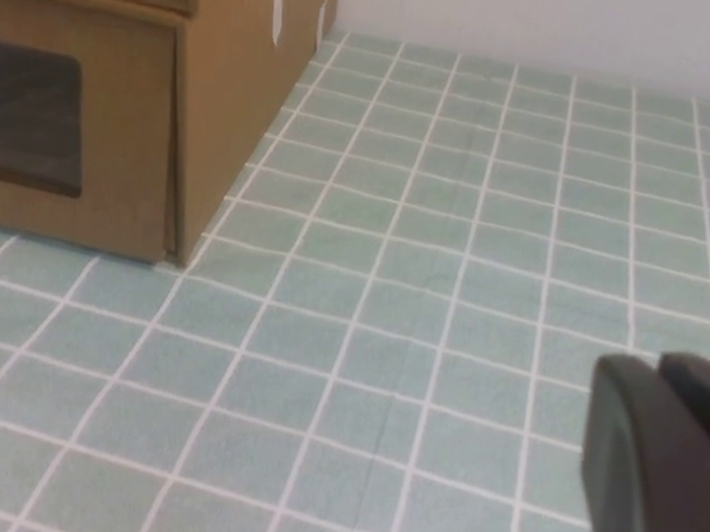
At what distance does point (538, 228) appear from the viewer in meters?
0.597

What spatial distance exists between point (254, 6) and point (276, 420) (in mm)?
264

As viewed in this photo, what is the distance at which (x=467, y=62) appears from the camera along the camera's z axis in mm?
812

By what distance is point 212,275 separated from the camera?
505mm

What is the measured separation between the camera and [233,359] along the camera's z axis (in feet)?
1.485

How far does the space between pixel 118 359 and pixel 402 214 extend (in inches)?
9.11

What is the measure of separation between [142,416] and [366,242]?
20.1 cm

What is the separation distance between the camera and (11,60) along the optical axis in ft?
1.457

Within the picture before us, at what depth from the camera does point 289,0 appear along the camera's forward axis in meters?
0.625

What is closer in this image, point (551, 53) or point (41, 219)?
point (41, 219)

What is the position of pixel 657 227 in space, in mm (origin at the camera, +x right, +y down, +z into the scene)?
(218, -28, 621)

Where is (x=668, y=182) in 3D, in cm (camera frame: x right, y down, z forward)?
(24.6, -6.6, 67.6)

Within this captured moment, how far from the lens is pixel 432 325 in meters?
0.498

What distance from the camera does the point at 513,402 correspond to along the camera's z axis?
0.458 meters

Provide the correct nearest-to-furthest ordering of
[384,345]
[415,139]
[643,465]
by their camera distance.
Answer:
[643,465]
[384,345]
[415,139]

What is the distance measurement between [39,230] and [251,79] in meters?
0.172

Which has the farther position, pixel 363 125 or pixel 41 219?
pixel 363 125

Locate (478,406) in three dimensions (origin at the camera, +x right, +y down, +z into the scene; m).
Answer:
(0.065, 0.075, 0.451)

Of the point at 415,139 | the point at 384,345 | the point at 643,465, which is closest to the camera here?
the point at 643,465

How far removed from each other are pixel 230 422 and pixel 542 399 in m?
0.169

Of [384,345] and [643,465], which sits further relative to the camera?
[384,345]

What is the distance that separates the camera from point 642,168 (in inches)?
27.15

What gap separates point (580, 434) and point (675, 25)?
488mm
